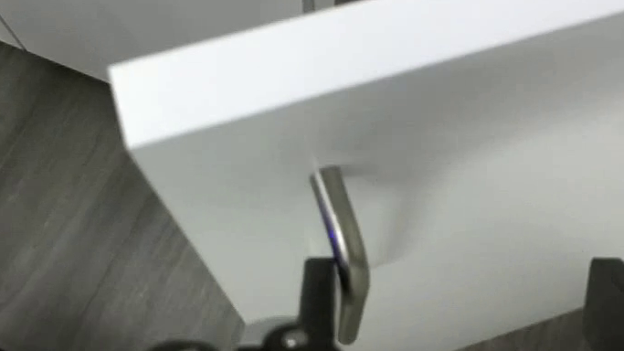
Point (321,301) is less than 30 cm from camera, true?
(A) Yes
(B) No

(A)

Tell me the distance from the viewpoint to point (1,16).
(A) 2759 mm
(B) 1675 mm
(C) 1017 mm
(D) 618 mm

(C)

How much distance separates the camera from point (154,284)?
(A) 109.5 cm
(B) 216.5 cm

(A)

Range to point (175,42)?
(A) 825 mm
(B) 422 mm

(A)

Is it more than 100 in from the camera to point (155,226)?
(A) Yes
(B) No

(B)

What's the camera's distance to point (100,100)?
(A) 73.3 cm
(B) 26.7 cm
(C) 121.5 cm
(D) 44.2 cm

(C)

